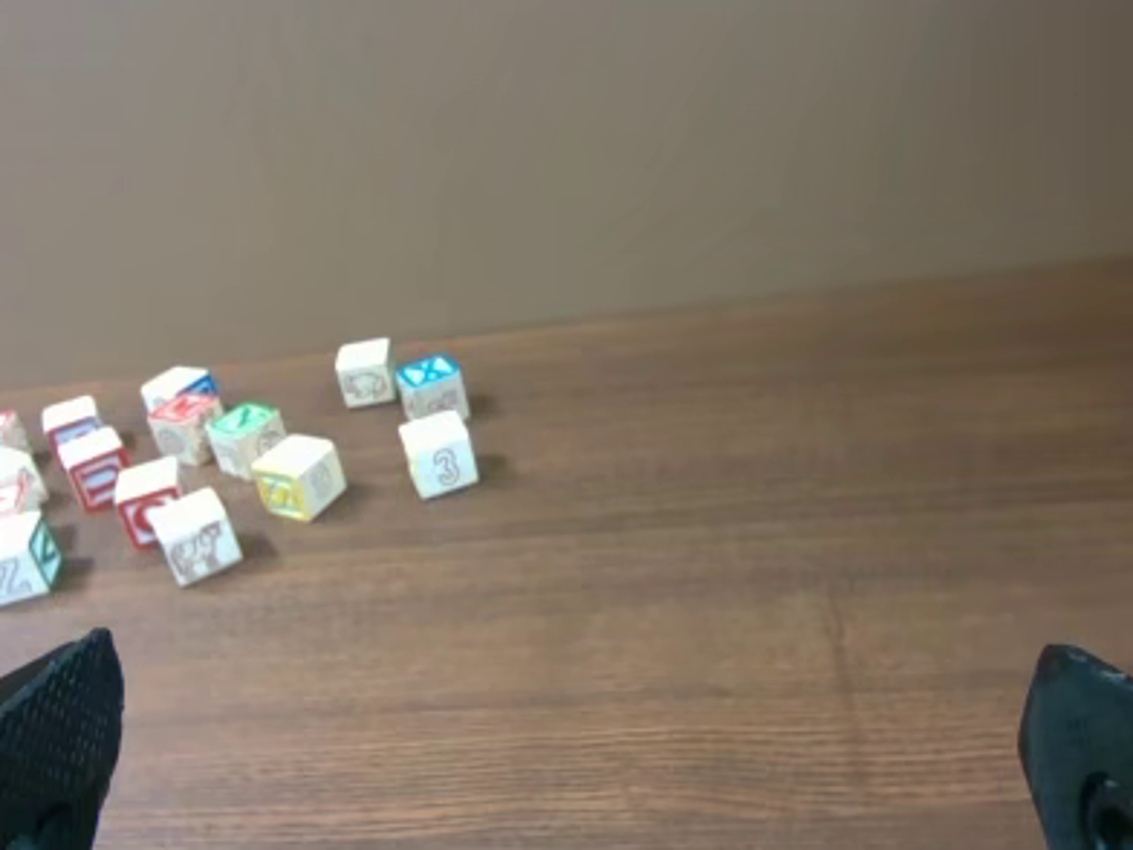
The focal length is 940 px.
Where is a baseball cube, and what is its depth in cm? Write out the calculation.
Position in the image: (296, 472)
Edges: (264, 504), (334, 452)
Apparent size = √((334 - 264)² + (504 - 452)²) = 87 px
Physical size ≈ 4.3 cm
Distance from the camera = focal length × physical size / apparent size = 940 × 4.3 / 87 = 46.5 cm
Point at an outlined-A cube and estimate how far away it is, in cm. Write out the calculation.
Position in the image: (148, 492)
Edges: (148, 464), (148, 544)
Apparent size = 544 - 464 = 80 px
Physical size ≈ 4.0 cm
Distance from the camera = focal length × physical size / apparent size = 940 × 4.0 / 80 = 47.0 cm
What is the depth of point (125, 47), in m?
0.576
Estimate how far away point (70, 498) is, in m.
0.518
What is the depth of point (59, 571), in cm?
45.9
